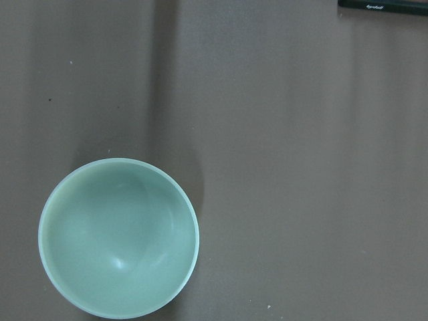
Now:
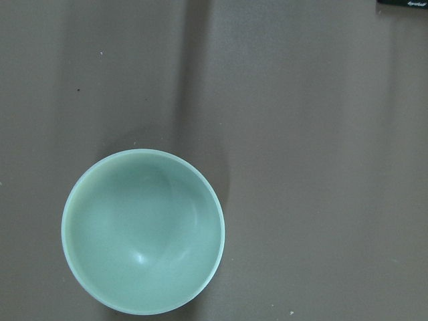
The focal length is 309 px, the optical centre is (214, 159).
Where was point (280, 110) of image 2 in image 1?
[250, 113]
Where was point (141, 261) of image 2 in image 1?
[120, 266]
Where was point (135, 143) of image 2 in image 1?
[109, 151]
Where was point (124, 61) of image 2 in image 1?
[94, 70]
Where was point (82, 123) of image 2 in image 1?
[55, 133]
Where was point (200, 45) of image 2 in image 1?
[170, 51]
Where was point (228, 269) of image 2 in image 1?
[206, 268]
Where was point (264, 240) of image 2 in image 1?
[240, 239]
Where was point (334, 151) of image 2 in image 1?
[303, 150]
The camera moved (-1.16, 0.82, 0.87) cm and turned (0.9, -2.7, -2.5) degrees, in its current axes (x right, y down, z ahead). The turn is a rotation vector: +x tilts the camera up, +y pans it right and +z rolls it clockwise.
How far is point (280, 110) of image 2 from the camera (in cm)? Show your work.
In image 1: (250, 113)
Lens distortion: small
Without the rotation = (250, 113) rotated by (-0.9, 2.7, 2.5) degrees = (267, 120)
Disparity in x = 267 - 280 = -13 px
Pixels from centre = 267 - 214 = 53 px
Depth = (focal length × move right - pixels from centre × move ahead) / disparity = (309 × (-1.16) - 53 × 0.87) / (-13) = (-358.44 - 46.11) / (-13) = -404.55 / (-13) = 31.1 cm
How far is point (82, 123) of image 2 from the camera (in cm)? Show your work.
In image 1: (55, 133)
Lens distortion: small
Without the rotation = (55, 133) rotated by (-0.9, 2.7, 2.5) degrees = (74, 132)
Disparity in y = 132 - 123 = 9 px, too small to triangulate
Depth ≈ 31.2 cm
